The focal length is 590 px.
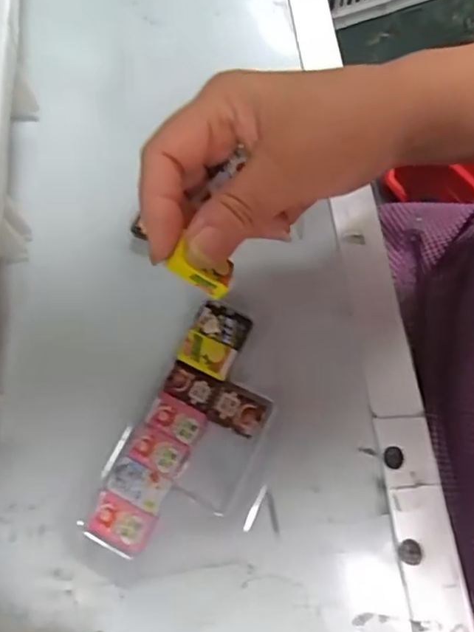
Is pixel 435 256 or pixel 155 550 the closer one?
pixel 155 550

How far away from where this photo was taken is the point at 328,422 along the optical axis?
0.294 metres

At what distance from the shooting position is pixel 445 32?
3.900 ft

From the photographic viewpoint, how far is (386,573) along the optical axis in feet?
0.899

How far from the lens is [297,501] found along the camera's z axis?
28.5 cm

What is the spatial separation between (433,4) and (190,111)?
3.998 ft

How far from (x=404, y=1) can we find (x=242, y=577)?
1.229 m

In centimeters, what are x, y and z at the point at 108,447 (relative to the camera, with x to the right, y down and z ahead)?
(-6.2, 6.1, 29.1)

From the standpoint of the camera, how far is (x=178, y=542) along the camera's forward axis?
0.918 feet

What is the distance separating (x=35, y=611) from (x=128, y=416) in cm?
8.9

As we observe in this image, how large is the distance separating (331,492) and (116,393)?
112mm

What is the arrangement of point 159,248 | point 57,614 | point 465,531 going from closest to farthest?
point 159,248, point 57,614, point 465,531

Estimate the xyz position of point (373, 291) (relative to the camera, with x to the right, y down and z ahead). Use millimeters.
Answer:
(70, -15, 307)

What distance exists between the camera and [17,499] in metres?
0.284

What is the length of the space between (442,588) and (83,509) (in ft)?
0.527

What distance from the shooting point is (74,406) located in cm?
29.5

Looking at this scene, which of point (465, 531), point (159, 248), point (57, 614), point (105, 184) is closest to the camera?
point (159, 248)

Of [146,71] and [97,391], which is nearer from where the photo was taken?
[97,391]

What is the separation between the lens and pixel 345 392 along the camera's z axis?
0.974 feet

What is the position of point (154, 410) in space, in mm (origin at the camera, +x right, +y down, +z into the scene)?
(-40, 43, 287)

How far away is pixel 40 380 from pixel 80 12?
0.245 meters

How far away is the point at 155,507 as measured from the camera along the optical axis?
10.84 inches

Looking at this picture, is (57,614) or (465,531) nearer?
(57,614)
